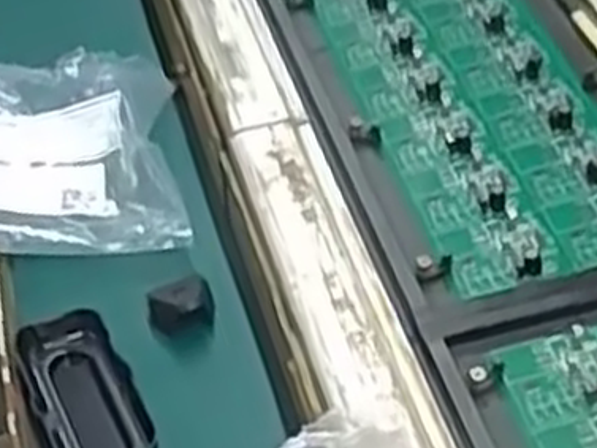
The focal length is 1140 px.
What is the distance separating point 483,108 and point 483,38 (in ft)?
0.22

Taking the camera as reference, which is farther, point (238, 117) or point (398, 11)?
point (398, 11)

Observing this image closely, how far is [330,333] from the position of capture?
568mm

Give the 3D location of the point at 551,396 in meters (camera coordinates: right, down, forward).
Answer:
(0.121, 0.083, 0.545)

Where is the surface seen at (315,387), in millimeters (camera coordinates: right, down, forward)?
(9, 80, 557)

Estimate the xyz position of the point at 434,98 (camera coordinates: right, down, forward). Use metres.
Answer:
(0.082, -0.075, 0.700)

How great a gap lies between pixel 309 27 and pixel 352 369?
29.5 cm

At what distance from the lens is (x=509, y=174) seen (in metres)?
0.65

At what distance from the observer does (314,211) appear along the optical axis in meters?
0.63

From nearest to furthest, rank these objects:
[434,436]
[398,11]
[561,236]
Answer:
[434,436] → [561,236] → [398,11]

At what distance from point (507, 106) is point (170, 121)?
0.23 m

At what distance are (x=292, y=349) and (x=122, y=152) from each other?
0.698 feet

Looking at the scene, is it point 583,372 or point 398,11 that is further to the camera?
point 398,11

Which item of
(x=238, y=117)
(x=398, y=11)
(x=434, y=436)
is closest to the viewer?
(x=434, y=436)

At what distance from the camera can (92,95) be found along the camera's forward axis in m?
0.75

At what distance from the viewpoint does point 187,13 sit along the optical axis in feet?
2.52

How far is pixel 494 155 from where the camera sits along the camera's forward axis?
0.66 m

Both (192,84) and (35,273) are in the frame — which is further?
(192,84)

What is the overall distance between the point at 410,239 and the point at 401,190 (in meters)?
0.04

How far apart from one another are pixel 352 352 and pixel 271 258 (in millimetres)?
83

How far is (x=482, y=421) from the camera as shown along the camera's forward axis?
0.54 m

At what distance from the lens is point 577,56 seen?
27.88 inches

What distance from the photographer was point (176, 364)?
0.65 meters
